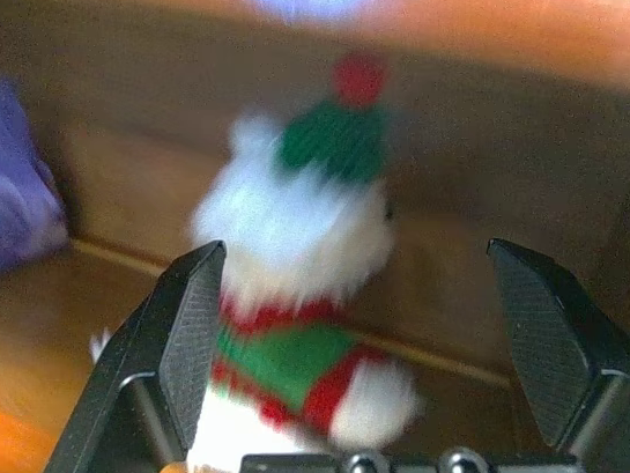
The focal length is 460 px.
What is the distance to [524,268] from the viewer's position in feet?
0.319

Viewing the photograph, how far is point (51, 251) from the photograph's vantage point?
0.292 metres

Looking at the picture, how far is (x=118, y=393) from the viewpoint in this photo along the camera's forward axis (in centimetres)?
6.8

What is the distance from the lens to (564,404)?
0.250ft

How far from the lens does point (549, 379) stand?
8.2cm

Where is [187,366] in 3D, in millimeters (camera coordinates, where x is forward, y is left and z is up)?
(82, 23, -23)

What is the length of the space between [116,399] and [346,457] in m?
0.035

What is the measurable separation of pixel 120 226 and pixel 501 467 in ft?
0.917

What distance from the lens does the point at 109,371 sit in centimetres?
7.1

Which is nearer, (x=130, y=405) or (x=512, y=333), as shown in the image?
(x=130, y=405)

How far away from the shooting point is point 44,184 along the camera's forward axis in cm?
27.4

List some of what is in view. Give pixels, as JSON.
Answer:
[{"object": "toy", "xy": [303, 289]}]

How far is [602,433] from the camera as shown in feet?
0.239

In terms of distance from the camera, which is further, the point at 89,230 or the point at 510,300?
the point at 89,230

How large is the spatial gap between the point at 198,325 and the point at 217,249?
0.99 inches

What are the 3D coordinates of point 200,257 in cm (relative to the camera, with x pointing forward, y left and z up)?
(10.2, 2.6, -0.5)

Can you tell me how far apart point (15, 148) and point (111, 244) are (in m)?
0.079
